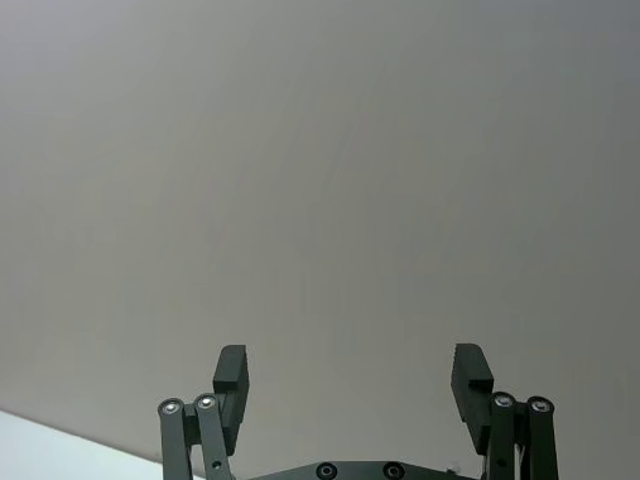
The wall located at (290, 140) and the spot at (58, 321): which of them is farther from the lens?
The spot at (58, 321)
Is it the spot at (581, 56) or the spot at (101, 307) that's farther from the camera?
The spot at (101, 307)
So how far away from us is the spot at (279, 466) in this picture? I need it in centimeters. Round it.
Around 41 cm
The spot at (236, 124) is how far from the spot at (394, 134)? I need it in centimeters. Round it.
Around 13 cm
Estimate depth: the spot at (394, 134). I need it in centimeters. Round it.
Around 31 cm
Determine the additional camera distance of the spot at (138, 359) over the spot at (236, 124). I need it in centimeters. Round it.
Around 11 cm
